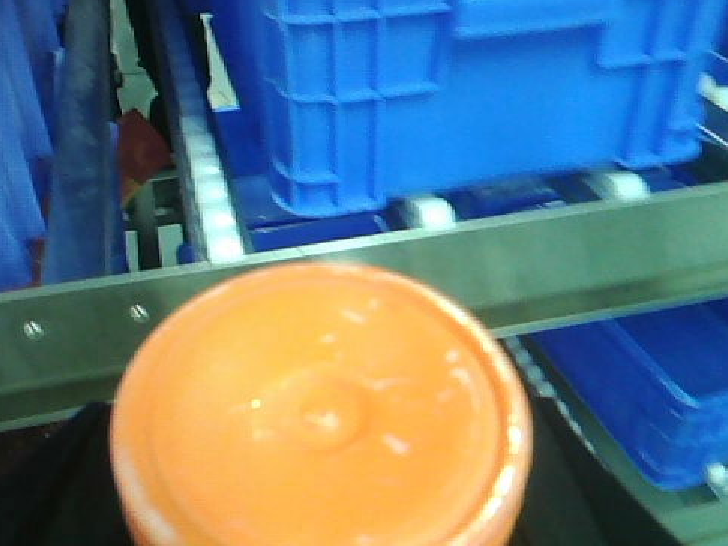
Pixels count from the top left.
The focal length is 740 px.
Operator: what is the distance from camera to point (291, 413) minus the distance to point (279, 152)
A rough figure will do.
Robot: About -413 mm
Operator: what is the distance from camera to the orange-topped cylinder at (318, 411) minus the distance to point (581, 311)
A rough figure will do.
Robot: About -455 mm
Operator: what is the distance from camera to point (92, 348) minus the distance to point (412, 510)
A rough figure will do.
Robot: About 333 mm
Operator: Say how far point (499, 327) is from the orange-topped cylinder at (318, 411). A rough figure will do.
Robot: About 449 mm
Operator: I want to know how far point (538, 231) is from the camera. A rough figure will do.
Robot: About 504 mm
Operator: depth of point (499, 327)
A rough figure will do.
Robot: About 525 mm
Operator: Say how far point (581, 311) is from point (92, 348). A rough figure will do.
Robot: About 334 mm
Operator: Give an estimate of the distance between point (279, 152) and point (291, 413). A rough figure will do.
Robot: About 427 mm
